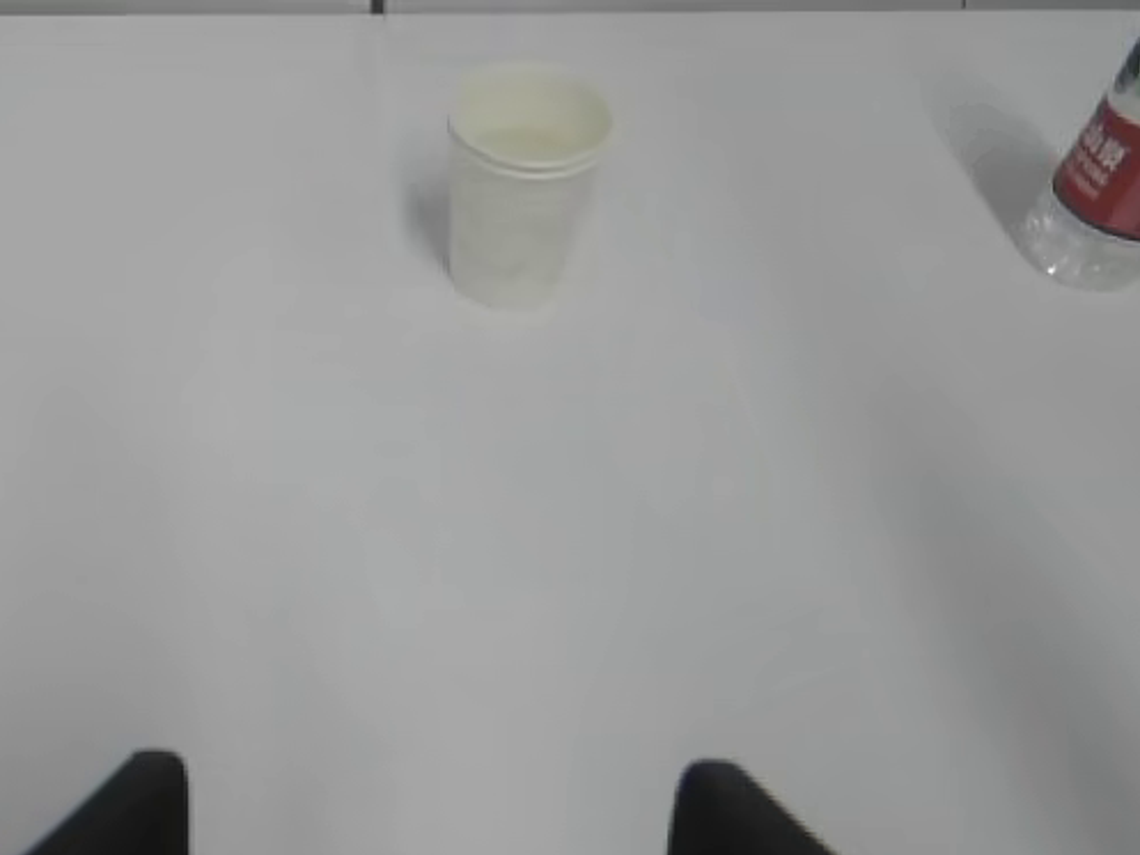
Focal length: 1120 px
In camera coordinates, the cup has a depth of 50.4 cm.
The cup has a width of 5.9 cm.
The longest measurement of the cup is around 10.3 cm.
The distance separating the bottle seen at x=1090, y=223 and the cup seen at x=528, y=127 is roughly 27.1 cm.
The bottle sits 53.5 cm from the camera.
